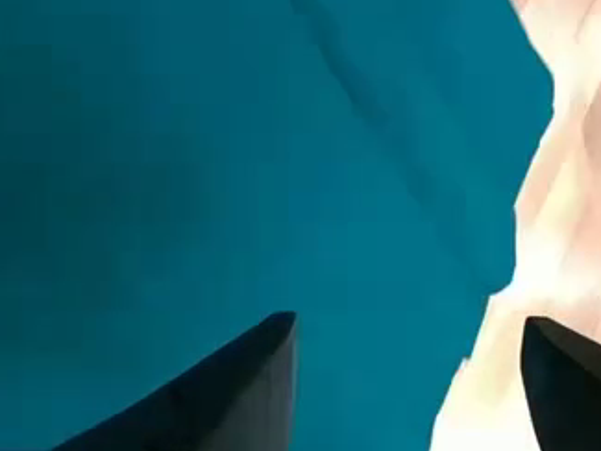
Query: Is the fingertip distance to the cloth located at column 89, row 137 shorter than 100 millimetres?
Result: yes
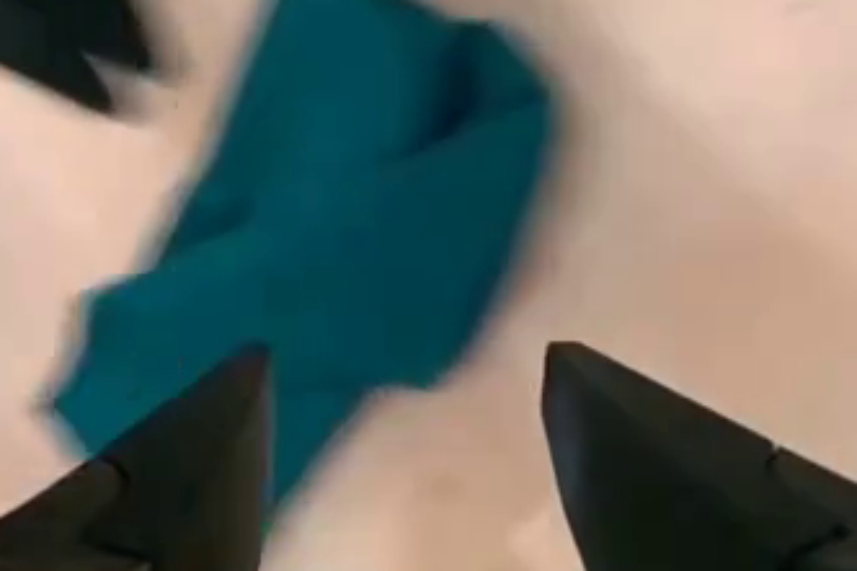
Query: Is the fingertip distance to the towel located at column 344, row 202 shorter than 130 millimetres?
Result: no
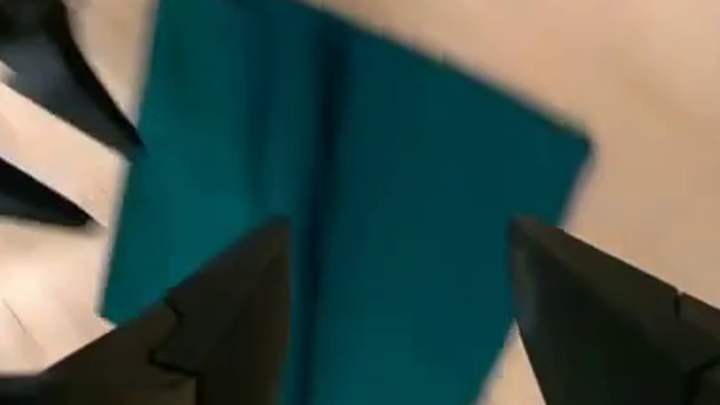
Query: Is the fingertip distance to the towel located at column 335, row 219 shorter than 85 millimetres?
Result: no
